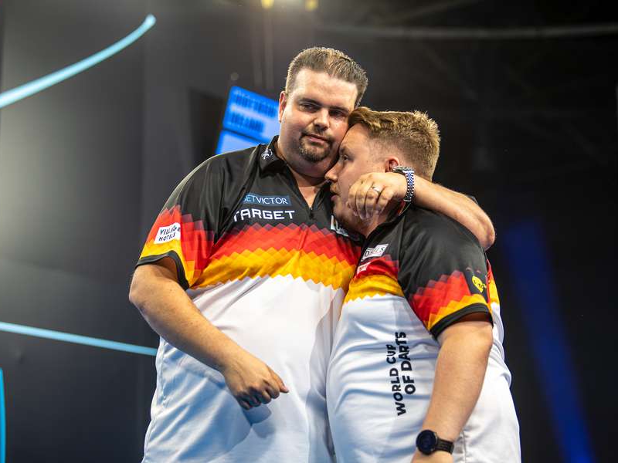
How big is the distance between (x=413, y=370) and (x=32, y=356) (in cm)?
195

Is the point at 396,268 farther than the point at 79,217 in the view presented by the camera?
No

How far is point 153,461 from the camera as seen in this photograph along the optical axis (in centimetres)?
213

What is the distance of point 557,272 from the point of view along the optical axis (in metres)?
7.61

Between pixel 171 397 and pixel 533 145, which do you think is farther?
pixel 533 145

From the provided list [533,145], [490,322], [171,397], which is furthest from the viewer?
[533,145]

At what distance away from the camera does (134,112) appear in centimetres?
377

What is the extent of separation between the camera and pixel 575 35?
8.32 m

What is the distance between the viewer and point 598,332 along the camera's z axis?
696cm

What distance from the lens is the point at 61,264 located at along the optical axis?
3373 millimetres

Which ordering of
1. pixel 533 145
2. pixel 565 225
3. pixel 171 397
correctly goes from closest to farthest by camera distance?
1. pixel 171 397
2. pixel 565 225
3. pixel 533 145

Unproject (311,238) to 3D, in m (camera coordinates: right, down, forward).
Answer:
(0.01, 0.02, 2.23)

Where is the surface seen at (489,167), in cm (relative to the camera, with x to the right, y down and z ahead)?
(194, -69, 840)

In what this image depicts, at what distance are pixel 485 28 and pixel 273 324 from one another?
22.9 ft

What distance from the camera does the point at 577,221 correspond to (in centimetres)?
769

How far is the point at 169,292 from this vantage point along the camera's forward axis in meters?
2.01

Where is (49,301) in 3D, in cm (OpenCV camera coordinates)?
(-110, 30, 332)

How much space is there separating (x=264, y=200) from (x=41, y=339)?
1.49 m

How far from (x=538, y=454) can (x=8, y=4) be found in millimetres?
5595

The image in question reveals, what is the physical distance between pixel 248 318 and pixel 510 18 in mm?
6967

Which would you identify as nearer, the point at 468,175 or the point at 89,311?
the point at 89,311

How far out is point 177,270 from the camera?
2082 millimetres

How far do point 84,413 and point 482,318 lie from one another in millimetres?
2178
